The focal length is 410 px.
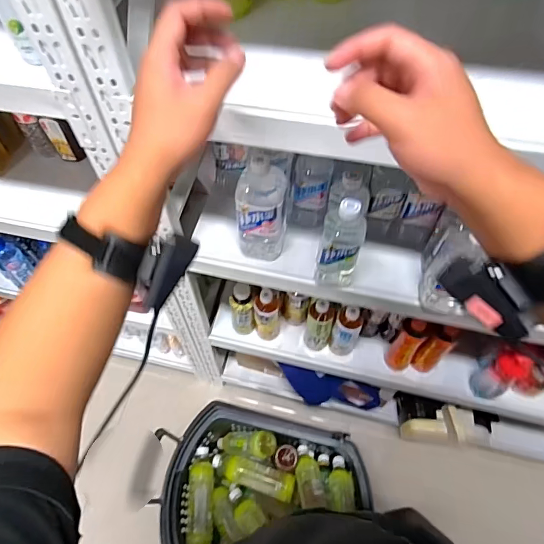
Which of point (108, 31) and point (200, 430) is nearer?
point (108, 31)

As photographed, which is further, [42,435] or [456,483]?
[456,483]

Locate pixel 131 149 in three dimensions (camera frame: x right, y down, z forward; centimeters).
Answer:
(-11.4, -9.9, 32.3)

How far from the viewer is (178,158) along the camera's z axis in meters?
0.323

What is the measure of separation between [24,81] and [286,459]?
1073mm

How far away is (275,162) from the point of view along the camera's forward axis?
0.700 meters

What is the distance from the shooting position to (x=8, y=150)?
0.956 meters

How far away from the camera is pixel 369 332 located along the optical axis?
1142mm

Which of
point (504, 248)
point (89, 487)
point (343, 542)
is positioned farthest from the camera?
point (89, 487)

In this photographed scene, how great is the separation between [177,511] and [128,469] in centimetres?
48.7

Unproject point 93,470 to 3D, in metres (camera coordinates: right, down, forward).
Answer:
(-0.615, 0.675, 1.441)

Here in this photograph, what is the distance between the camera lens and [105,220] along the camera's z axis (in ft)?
1.062

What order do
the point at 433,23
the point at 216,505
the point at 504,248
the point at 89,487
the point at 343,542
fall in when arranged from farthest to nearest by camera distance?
the point at 89,487
the point at 216,505
the point at 433,23
the point at 343,542
the point at 504,248

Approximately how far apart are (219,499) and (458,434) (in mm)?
683

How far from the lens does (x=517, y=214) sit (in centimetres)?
27.5

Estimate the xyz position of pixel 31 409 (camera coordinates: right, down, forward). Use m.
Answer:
(-0.184, 0.104, 0.313)

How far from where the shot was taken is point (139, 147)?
31.8 centimetres

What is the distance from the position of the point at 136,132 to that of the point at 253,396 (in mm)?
1537

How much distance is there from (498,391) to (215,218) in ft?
2.586

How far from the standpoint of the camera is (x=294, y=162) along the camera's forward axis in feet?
2.334

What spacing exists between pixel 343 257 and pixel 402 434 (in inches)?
36.96

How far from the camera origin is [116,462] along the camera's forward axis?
1.475 m

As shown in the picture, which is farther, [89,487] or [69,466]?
[89,487]
